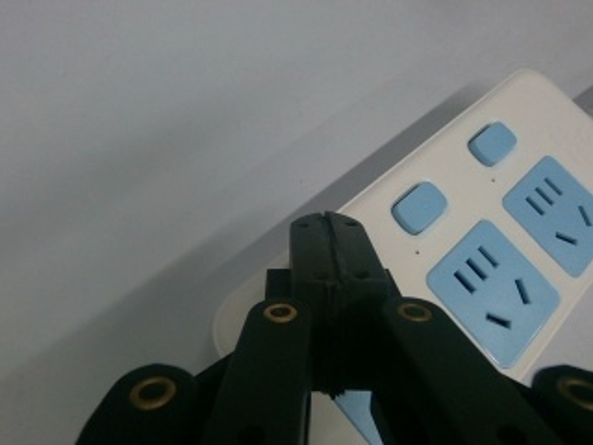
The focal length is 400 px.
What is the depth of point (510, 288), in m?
0.121
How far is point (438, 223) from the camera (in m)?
0.126
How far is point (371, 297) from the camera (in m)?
0.078
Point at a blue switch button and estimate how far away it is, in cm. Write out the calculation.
Location: (417, 208)
Endpoints: (407, 194), (432, 222)
Size in pixels = sqrt((432 - 407)**2 + (222 - 194)**2) = 38 px
Actual size ~ 1.2 cm
Distance = focal length * actual size / size in pixels = 400 * 1.2 / 38 = 12.6 cm
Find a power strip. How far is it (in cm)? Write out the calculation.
Location: (499, 217)
Endpoints: (426, 142), (587, 287)
Size in pixels = sqrt((587 - 426)**2 + (287 - 142)**2) = 217 px
Actual size ~ 6.9 cm
Distance = focal length * actual size / size in pixels = 400 * 6.9 / 217 = 12.7 cm
